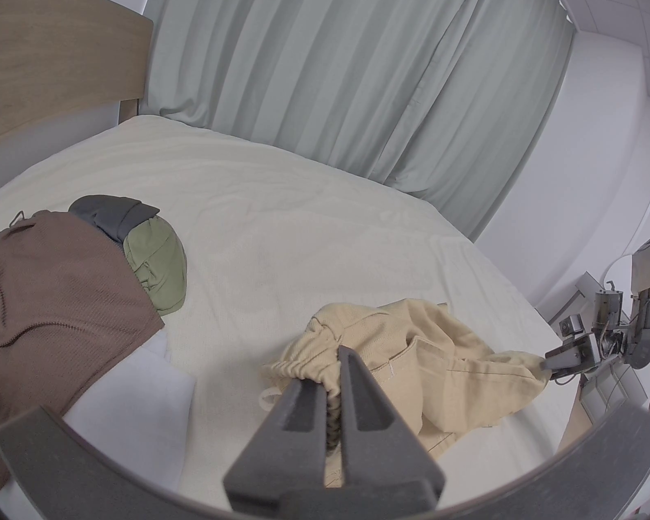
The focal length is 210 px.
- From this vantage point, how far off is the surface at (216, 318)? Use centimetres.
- about 25.1 cm
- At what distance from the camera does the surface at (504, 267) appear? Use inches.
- about 61.6 in
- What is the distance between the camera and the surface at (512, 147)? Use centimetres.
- about 123.6 cm
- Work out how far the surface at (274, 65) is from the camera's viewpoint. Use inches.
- about 29.3 in
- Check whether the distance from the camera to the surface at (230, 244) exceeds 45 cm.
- no
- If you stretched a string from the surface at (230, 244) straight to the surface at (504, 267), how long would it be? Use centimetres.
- about 216.6 cm
